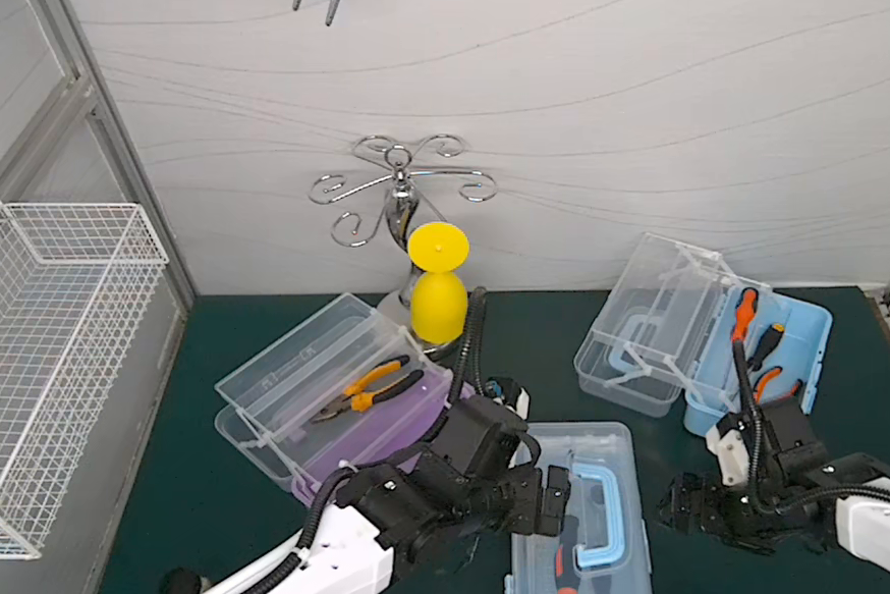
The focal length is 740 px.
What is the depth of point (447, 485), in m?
0.60
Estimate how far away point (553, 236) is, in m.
1.15
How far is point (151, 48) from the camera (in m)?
0.93
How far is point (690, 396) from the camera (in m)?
1.03
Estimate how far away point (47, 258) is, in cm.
81.8
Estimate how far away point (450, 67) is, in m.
0.95
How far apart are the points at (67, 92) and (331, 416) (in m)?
0.51
